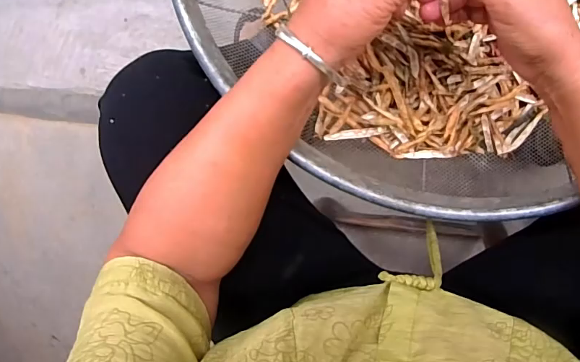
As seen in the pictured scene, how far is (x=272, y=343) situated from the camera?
0.749ft

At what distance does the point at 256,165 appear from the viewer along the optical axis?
0.963 feet

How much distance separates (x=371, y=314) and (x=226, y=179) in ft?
0.417

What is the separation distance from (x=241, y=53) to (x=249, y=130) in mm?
116

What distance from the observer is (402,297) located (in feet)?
0.934

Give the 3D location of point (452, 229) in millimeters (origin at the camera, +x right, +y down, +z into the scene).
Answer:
(278, 89, 739)

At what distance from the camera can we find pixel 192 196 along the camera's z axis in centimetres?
29.1

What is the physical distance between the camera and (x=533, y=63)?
237 millimetres

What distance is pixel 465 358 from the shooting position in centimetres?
23.0

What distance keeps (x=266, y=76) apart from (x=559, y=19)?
0.180 meters

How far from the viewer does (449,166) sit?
1.222ft

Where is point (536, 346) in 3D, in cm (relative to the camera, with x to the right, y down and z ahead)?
(15.1, 11.1, 24.0)

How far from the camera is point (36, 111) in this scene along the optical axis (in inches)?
36.16

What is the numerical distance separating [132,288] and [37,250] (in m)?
1.032

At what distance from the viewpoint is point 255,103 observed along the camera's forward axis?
0.881ft

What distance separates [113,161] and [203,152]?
0.349ft

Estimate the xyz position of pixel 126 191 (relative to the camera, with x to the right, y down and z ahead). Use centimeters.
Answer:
(-13.3, 1.1, 34.9)
